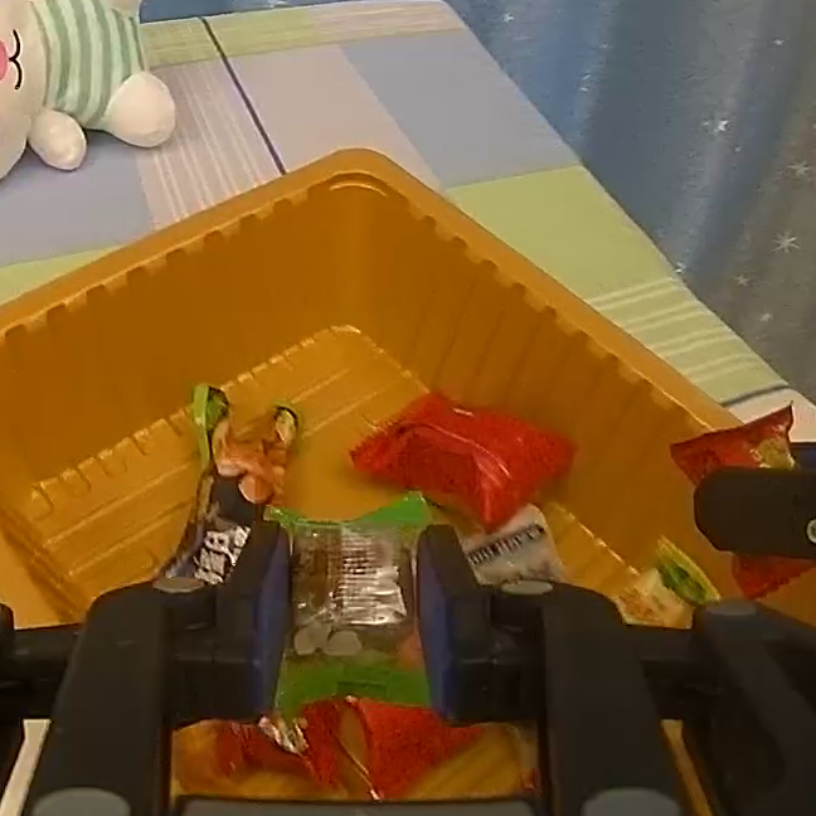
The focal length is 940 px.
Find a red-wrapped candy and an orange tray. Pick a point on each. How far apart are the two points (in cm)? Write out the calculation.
Red-wrapped candy: at (476, 460), depth ≈ 30.7 cm
Orange tray: at (335, 289), depth ≈ 38.8 cm
Gap across the image ≈ 7.6 cm
Depth gap = 38.8 - 30.7 = 8.1 cm
Total distance = √(gap across the image² + depth gap²) = √(7.6² + 8.1²) = 11.1 cm
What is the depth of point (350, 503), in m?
0.34
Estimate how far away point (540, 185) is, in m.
0.49
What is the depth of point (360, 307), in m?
0.39
